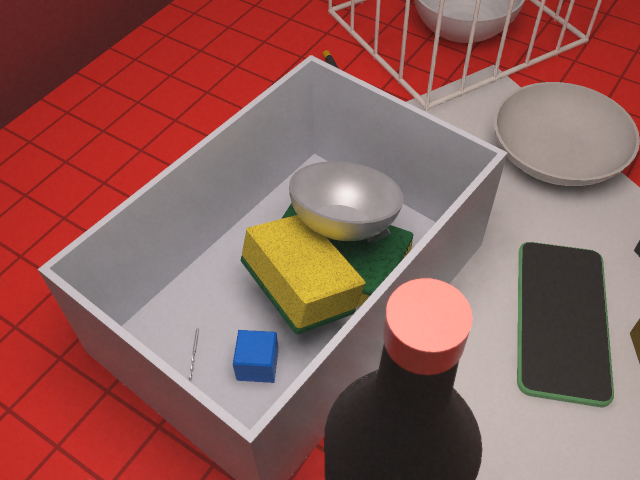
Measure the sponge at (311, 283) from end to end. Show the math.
True size: about 9.6 cm
Opposite edges: (266, 223), (338, 319)
Size in pixels = sqrt((338 - 266)^2 + (319 - 223)^2) = 120 px
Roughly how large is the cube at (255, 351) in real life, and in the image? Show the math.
True size: about 4.0 cm
Opposite edges: (254, 381), (257, 331)
Size in pixels = sqrt((257 - 254)^2 + (381 - 331)^2) = 50 px
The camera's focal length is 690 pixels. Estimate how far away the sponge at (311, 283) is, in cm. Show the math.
Distance = focal length * true size / size in pixels = 690 * 9.6 / 120 = 55.2 cm
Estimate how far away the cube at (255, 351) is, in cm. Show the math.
Distance = focal length * true size / size in pixels = 690 * 4.0 / 50 = 55.2 cm
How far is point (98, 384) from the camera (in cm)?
55.5
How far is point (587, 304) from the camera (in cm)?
58.4
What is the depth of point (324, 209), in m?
0.581
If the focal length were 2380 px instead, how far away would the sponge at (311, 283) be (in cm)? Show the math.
Distance = focal length * true size / size in pixels = 2380 * 9.6 / 120 = 190.4 cm
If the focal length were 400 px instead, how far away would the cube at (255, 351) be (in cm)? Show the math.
Distance = focal length * true size / size in pixels = 400 * 4.0 / 50 = 32.0 cm
